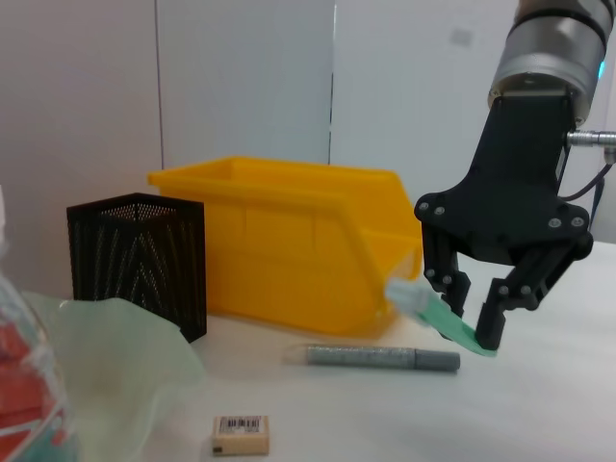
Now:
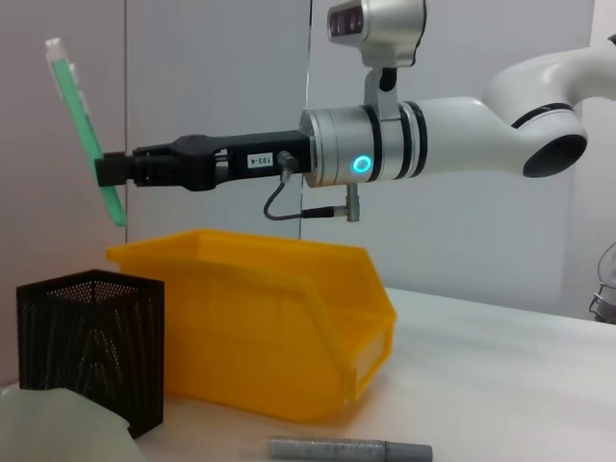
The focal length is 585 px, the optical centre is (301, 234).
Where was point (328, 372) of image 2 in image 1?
[361, 286]
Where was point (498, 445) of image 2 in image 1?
[523, 354]
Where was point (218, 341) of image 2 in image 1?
[255, 259]
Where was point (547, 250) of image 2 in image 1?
[579, 175]
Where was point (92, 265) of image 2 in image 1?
[135, 190]
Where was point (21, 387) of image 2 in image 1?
[75, 299]
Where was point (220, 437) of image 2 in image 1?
[260, 346]
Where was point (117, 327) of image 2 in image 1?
[162, 244]
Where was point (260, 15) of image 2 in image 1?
out of view
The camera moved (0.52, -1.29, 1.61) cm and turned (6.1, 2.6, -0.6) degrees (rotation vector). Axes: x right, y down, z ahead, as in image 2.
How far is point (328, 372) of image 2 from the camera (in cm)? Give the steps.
In image 1: (361, 286)
Lens distortion: small
Without the rotation = (361, 286) rotated by (-6.1, -2.6, 0.6) degrees = (334, 350)
Parallax in y = 350 − 372 = -22 px
Pixels from centre = 350 − 234 = 116 px
Depth = (focal length × move down − pixels from centre × move ahead) ÷ parallax = (585 × (-1.29) − 116 × 1.61) ÷ (-22) = (-754.65 − 186.76) ÷ (-22) = -941.41 ÷ (-22) = 42.8 cm
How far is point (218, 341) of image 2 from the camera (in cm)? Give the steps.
In image 1: (255, 259)
Lens distortion: small
Without the rotation = (255, 259) rotated by (-6.1, -2.6, 0.6) degrees = (227, 322)
Parallax in y = 322 − 341 = -19 px
Pixels from centre = 322 − 234 = 88 px
Depth = (focal length × move down − pixels from centre × move ahead) ÷ parallax = (585 × (-1.29) − 88 × 1.61) ÷ (-19) = (-754.65 − 141.68) ÷ (-19) = -896.33 ÷ (-19) = 47.2 cm
